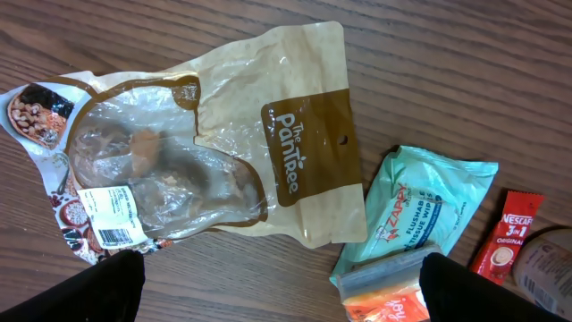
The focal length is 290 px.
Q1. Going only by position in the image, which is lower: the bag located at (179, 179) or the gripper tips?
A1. the gripper tips

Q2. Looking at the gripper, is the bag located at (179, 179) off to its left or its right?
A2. left

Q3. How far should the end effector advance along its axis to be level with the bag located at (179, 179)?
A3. approximately 0.102 m

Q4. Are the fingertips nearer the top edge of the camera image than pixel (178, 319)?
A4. yes

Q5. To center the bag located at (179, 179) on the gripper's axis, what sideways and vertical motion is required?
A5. 0.072 m to the left / 0.023 m down

